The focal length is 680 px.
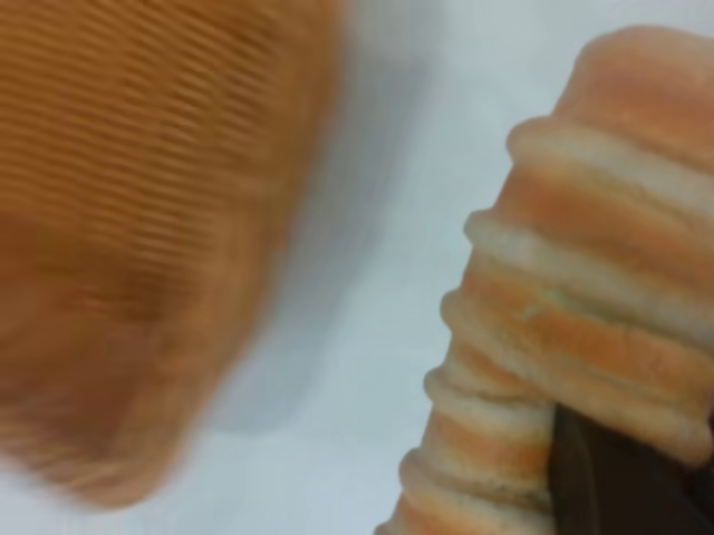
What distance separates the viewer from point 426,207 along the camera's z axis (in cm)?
25.6

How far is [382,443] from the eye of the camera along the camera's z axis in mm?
263

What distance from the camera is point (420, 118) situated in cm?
25.4

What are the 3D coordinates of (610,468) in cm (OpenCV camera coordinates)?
(3.5, 2.6, 9.2)

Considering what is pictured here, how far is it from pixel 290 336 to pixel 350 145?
0.080 meters

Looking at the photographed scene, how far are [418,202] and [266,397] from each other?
101mm

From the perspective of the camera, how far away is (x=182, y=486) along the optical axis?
0.951ft

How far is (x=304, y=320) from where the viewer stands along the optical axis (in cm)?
27.4

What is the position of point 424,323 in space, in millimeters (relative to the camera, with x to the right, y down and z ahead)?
(28, 19, 258)

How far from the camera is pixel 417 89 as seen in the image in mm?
254

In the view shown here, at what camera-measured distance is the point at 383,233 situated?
261 millimetres

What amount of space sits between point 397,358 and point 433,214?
0.187 feet

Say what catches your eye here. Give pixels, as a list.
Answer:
- striped bread (579,290)
- basket (145,245)

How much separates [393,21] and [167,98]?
3.47 inches

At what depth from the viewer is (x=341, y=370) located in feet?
0.881
